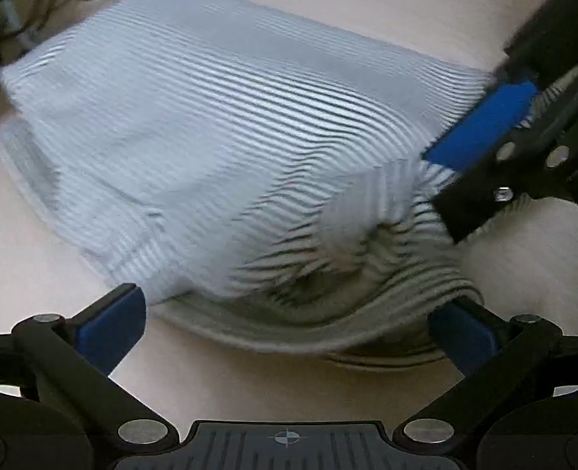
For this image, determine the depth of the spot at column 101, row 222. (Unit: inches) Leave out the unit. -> 8.4
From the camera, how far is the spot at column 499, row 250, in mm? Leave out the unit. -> 198
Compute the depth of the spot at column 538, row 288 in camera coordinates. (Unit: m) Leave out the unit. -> 0.183
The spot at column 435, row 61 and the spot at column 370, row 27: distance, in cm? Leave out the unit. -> 8.2
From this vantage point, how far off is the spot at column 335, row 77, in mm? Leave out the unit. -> 231
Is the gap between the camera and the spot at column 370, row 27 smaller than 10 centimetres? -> No.
